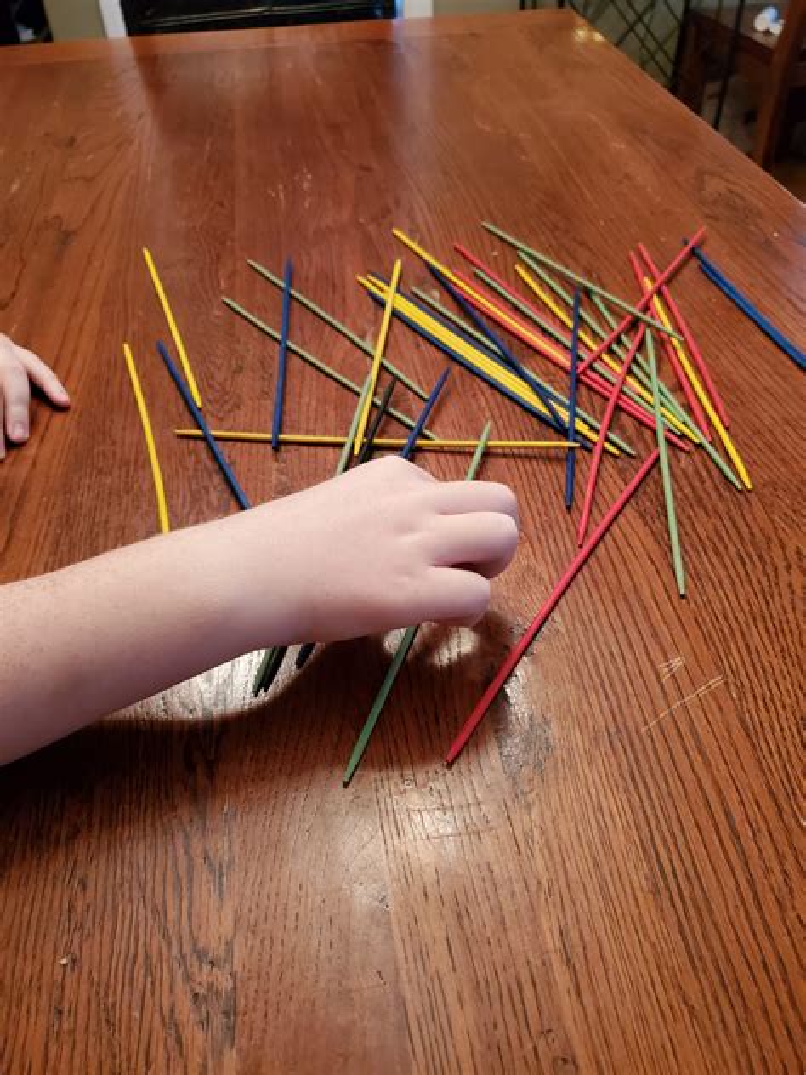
Between the green stick at column 400, row 647 and the yellow stick at column 344, row 439, which is at greater depth? Tell me briefly.
the yellow stick
Estimate the physical length of the yellow stick at column 344, row 439 from the picture. A rough figure will do. Tell me briefly.
7 inches, roughly.
If I'm looking through this camera, how far away is the blue stick at column 465, row 363? A rough figure will do. Tell me briefly.
Looks like 21 inches.
